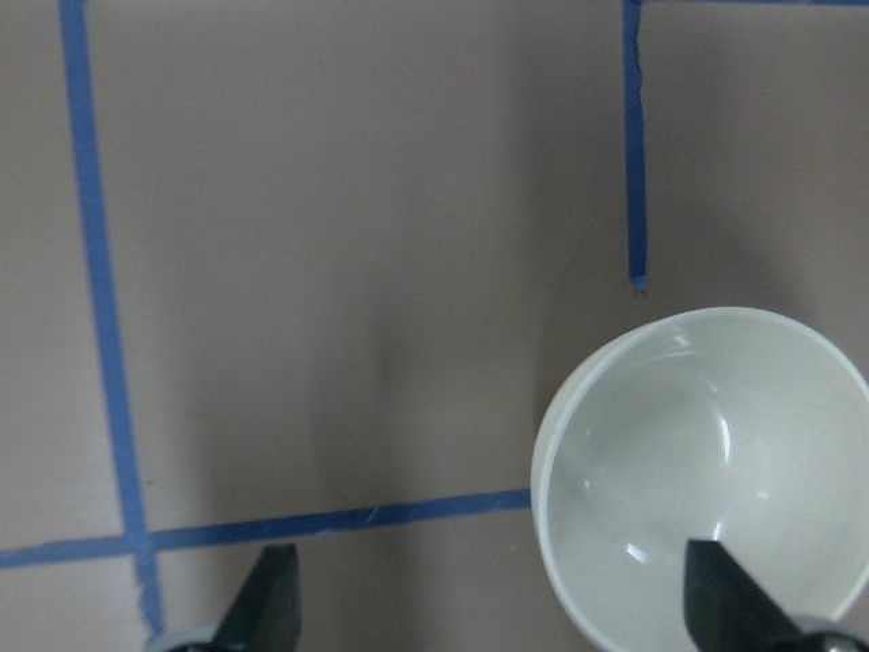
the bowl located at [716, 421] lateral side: right
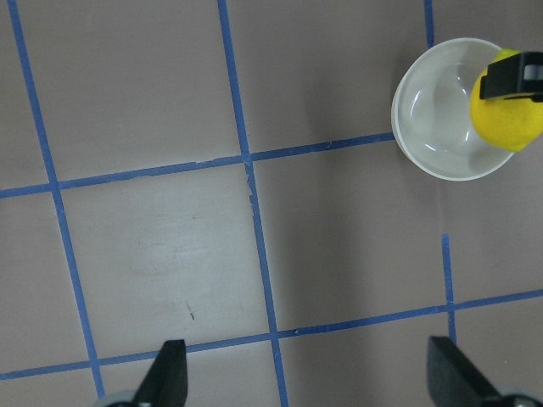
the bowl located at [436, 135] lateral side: right
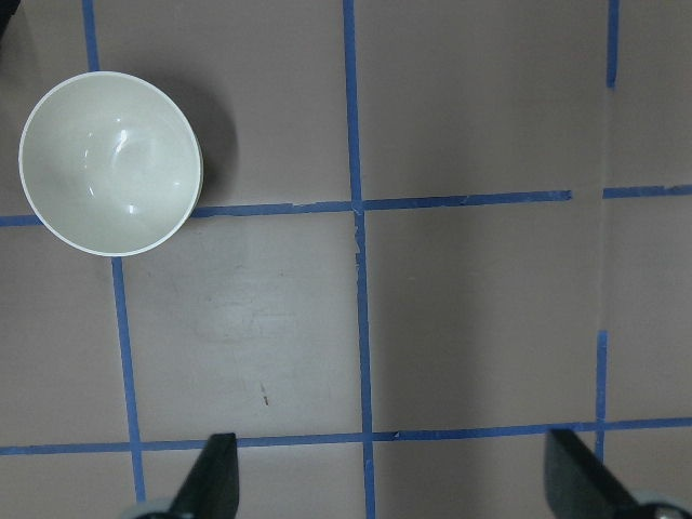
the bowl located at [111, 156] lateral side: left
